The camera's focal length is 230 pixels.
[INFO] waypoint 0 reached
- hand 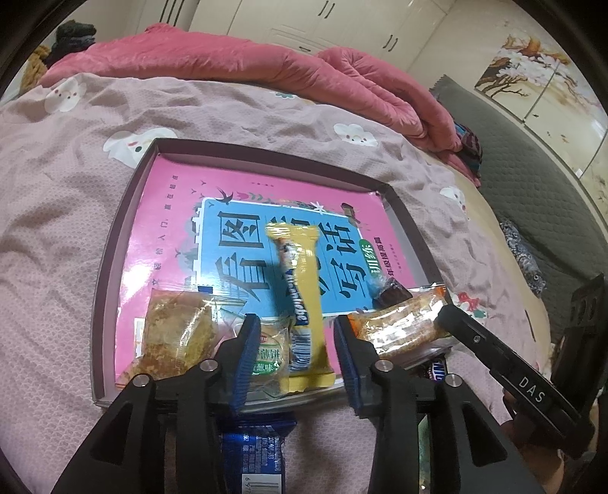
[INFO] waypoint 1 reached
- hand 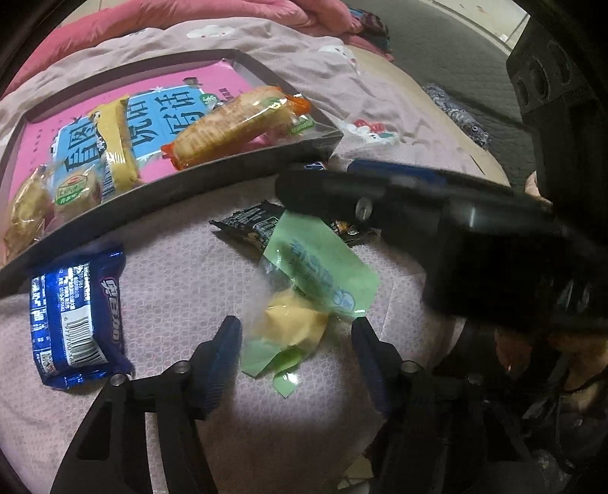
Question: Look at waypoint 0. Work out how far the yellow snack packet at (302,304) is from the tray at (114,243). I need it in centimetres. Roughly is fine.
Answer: 13

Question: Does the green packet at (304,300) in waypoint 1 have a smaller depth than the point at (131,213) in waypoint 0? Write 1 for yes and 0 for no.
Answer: 1

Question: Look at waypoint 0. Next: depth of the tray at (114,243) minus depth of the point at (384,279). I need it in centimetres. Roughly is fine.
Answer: -8

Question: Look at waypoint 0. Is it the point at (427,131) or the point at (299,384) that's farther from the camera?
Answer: point at (427,131)

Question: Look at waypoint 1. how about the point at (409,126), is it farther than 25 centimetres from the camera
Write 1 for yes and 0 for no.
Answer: 1

